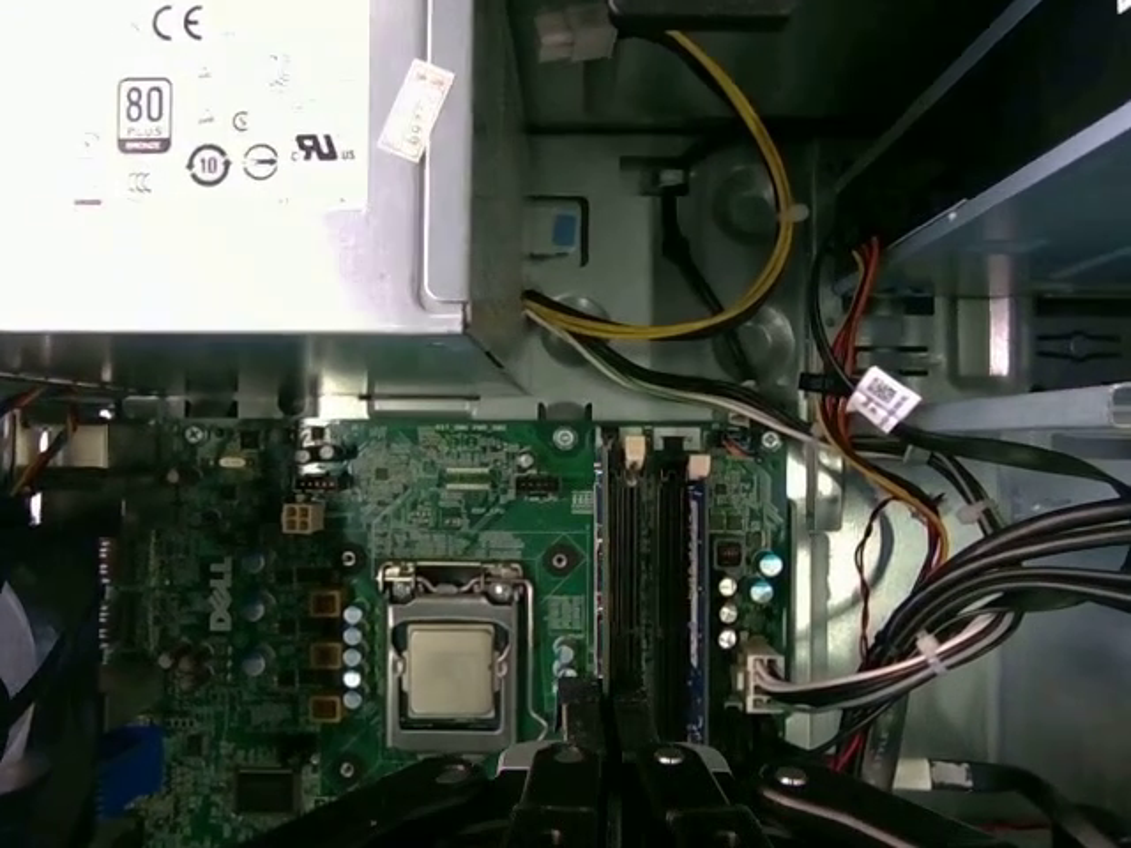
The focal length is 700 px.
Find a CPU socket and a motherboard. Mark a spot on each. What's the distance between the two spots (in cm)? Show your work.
CPU socket: pixel (453, 610), depth ≈ 24.1 cm
Motherboard: pixel (356, 599), depth ≈ 24.6 cm
Gap in the image plane ≈ 3.5 cm
Depth gap = 24.6 − 24.1 = 0.5 cm
Total distance = √(gap in the image plane² + depth gap²) = √(3.5² + 0.5²) = 3.5 cm
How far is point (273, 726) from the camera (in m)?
0.25
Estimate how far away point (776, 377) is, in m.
0.26
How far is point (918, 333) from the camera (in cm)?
25.3
